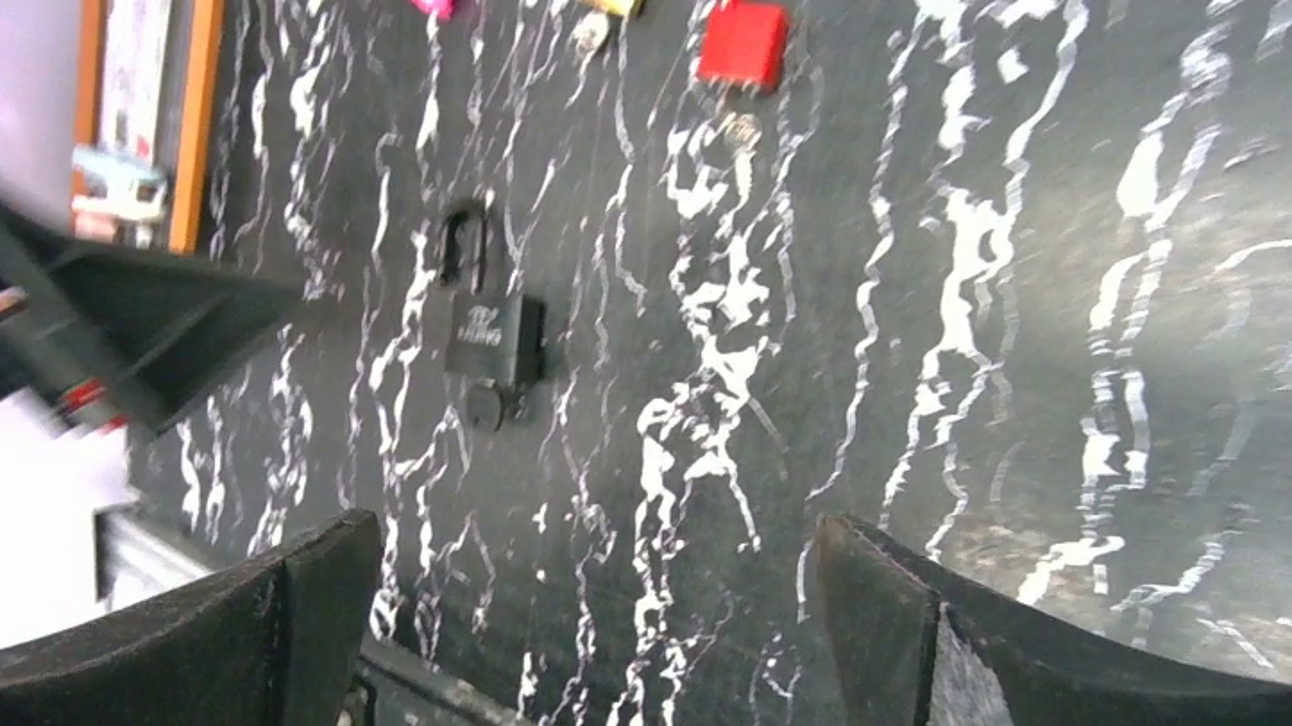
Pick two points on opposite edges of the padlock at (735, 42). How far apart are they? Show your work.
Real span: about 3.5 cm
Edge pixels: (705, 37), (783, 50)
Span in the image = sqrt((783 - 705)^2 + (50 - 37)^2) = 79 px
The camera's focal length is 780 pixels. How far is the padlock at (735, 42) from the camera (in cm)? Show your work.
Depth = focal length * real span / span in the image = 780 * 3.5 / 79 = 34.6 cm
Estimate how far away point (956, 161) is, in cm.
30.7
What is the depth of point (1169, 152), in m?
0.270
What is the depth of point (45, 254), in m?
0.243
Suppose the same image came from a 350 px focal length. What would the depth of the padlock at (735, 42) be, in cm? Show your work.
Depth = focal length * real span / span in the image = 350 * 3.5 / 79 = 15.5 cm
